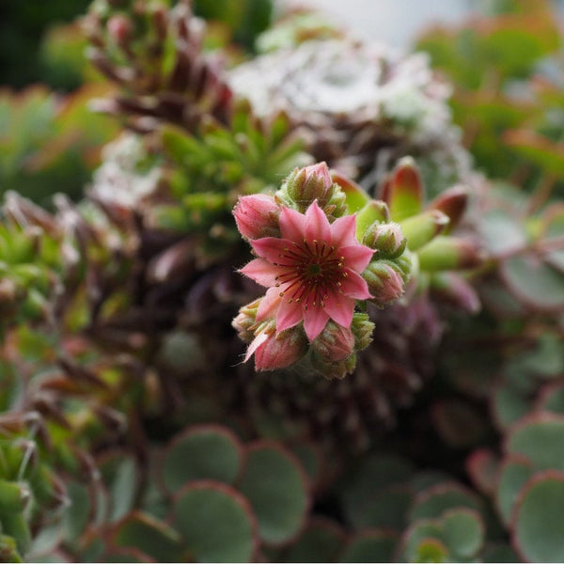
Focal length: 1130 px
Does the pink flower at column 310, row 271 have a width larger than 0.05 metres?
no
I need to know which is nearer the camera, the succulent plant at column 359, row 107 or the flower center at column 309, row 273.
It's the flower center.
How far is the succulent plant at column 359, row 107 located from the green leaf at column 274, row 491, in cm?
9.7 centimetres
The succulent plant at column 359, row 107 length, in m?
I'd put the succulent plant at column 359, row 107 at 0.063 metres.
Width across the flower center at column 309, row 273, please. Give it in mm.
Best guess: 12 millimetres.
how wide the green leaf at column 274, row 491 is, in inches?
Somewhere near 0.6 inches.
